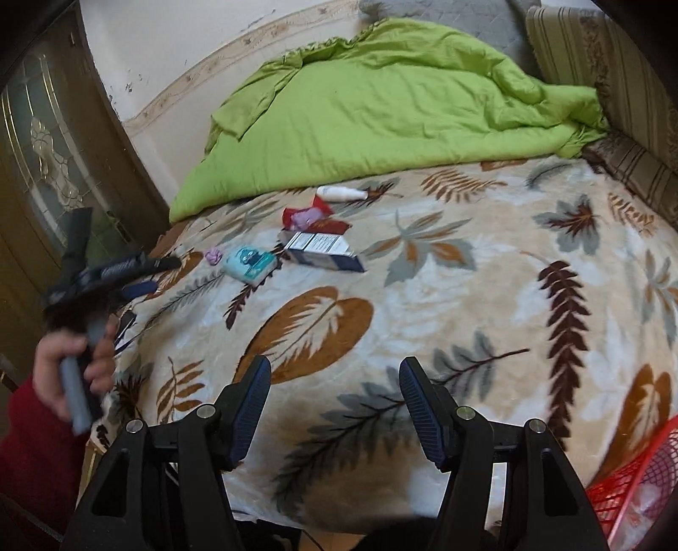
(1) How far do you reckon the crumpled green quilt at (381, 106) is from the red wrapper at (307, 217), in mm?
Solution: ~390 mm
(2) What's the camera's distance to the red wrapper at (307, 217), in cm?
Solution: 37.2 cm from the camera.
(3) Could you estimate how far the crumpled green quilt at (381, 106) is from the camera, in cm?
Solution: 49.8 cm, roughly.
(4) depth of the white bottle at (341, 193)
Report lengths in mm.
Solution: Maybe 455 mm.
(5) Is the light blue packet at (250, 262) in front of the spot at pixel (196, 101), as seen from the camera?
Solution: Yep.
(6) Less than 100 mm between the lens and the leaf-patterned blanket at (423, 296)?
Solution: Nope.
